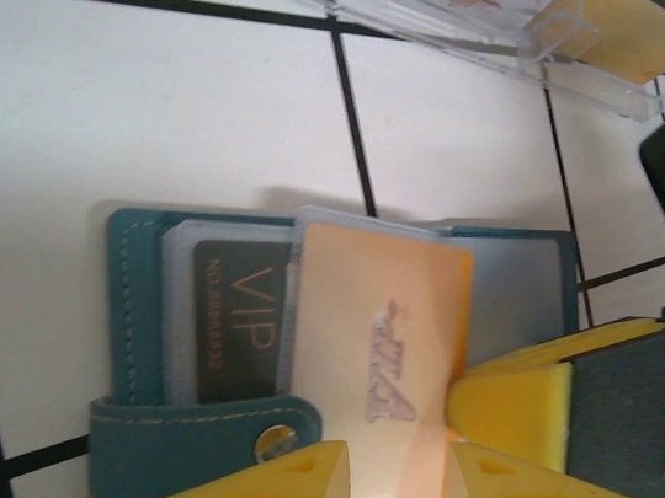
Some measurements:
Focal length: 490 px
- To crop this photo so the orange card located at (382, 346) is cut out but the black VIP card located at (240, 321) stays in, which side should be trimmed: left or right?
= right
- Suppose the black VIP card located at (240, 321) stays put and the orange card located at (382, 346) gets nudged away from it. Seen from the camera, does the orange card located at (382, 346) slide left or right?
= right
